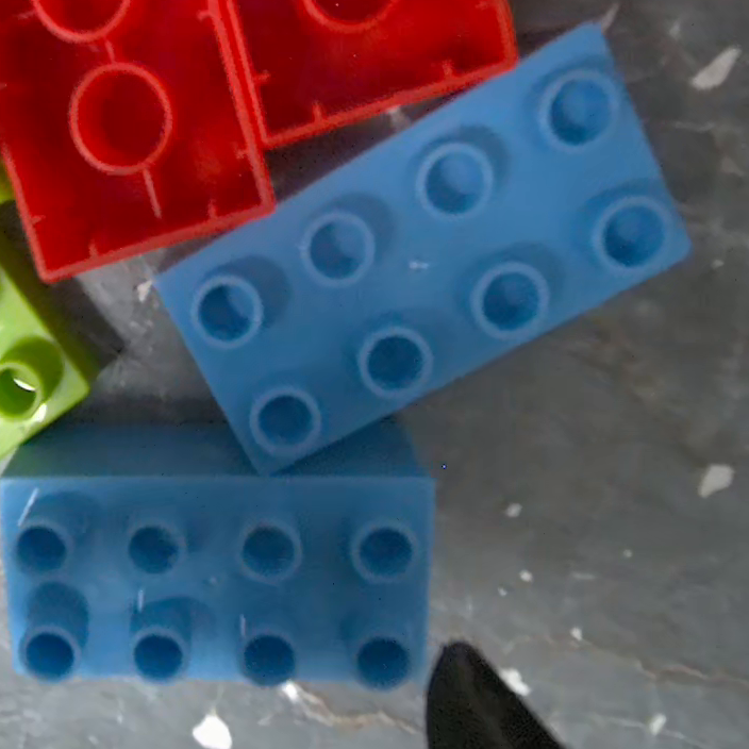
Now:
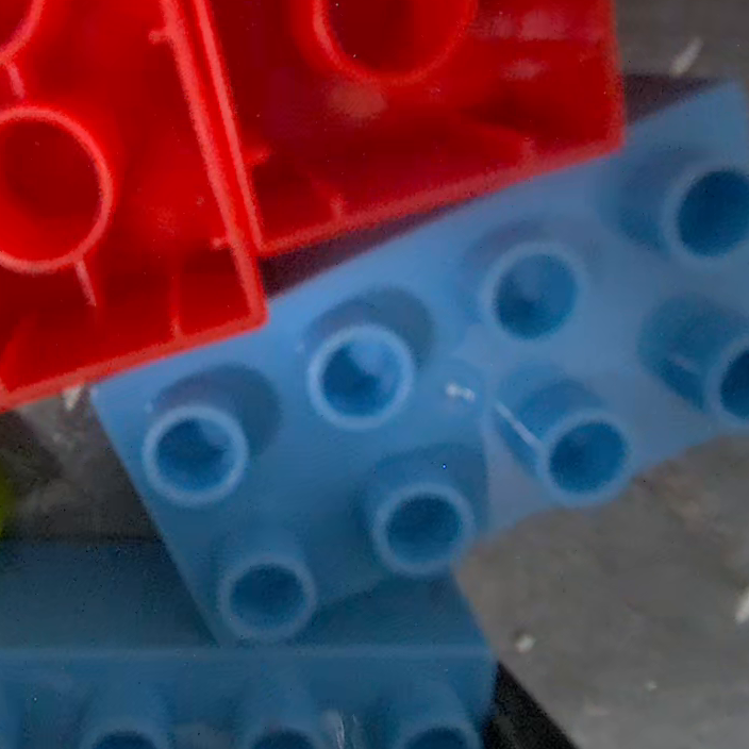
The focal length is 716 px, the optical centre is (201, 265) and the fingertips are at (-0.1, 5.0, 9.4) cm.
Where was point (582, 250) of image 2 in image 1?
[492, 148]
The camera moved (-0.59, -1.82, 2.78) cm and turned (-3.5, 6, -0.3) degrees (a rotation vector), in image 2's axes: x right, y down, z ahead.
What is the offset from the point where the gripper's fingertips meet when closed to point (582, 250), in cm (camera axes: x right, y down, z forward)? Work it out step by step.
In image 1: (492, 148)
Lens distortion: small
Without the rotation = (492, 148) rotated by (3.5, -6, 0.3) degrees = (411, 109)
Disparity in x = 411 - 582 = -171 px
Pixels from centre = 411 - 201 = 210 px
Depth = (focal length * move right - pixels from centre * move ahead) / disparity = (716 * (-0.59) - 210 * 2.78) / (-171) = (-422.44 - 583.8) / (-171) = -1006.24 / (-171) = 5.9 cm
Right of the camera = (x - centre x) * depth / focal length = (582 - 201) * 5.9 / 716 = 3.1 cm
Down from the camera = (y - centre y) * depth / focal length = (250 - 265) * 5.9 / 716 = -0.1 cm
From the fingertips = (right, down, depth) - fingertips = (3.1, -0.1, 5.9) - (-0.1, 5.0, 9.4) = (3.2, -5.1, -3.5) cm
If I closed now, would that point be between the fingertips? no
